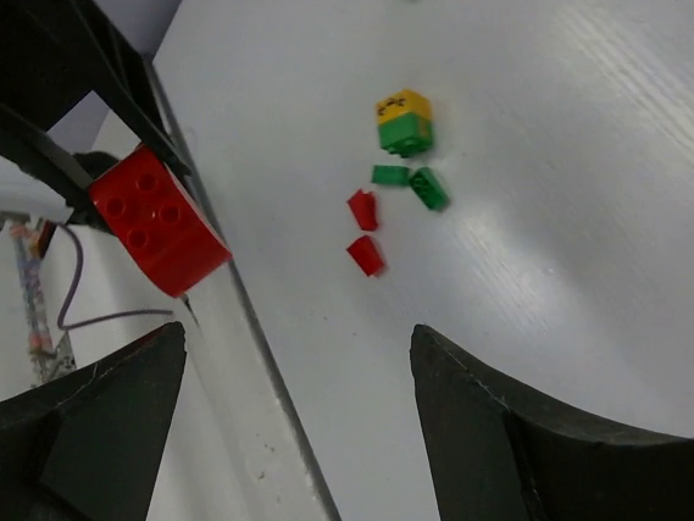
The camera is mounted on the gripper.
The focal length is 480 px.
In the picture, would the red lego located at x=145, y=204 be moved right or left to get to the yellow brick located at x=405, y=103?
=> right
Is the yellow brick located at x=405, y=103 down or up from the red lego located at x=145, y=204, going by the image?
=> up
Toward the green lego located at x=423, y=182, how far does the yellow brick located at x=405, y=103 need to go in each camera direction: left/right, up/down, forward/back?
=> 1.5 centimeters right, 6.0 centimeters down, 0.5 centimeters forward
